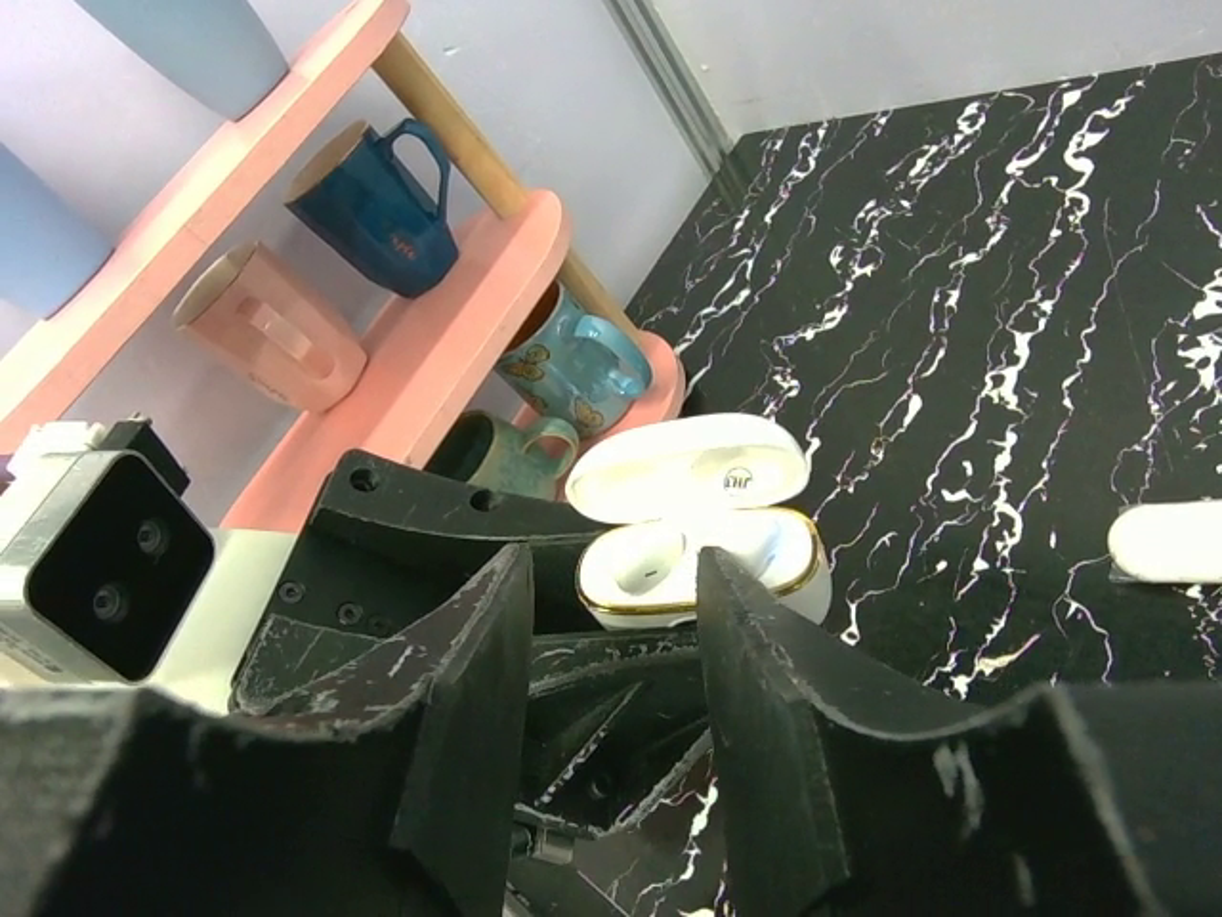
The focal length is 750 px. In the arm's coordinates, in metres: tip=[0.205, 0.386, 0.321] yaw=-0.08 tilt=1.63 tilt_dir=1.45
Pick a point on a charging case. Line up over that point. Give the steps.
Charging case: pixel (684, 486)
Spot straight below the gripper: (641, 590)
Error right in the picture ≈ 0.013 m
Error up in the picture ≈ 0.020 m
Picture right, in the arm's axes = (cos(yaw), sin(yaw)) = (cos(-0.08), sin(-0.08)) = (0.997, -0.080)
Picture up, in the arm's axes = (-sin(yaw), cos(yaw)) = (0.080, 0.997)
Move = error right * picture right + error up * picture up = 0.013 * (0.997, -0.080) + 0.020 * (0.080, 0.997) = (0.015, 0.019) m
Target = tip + move = (0.205, 0.386) + (0.015, 0.019) = (0.220, 0.405) m
Length of the move = sqrt(0.015^2 + 0.019^2) = 0.024 m
Lined up before moving (within 0.02 m)? 0.024 >= 0.02, so no
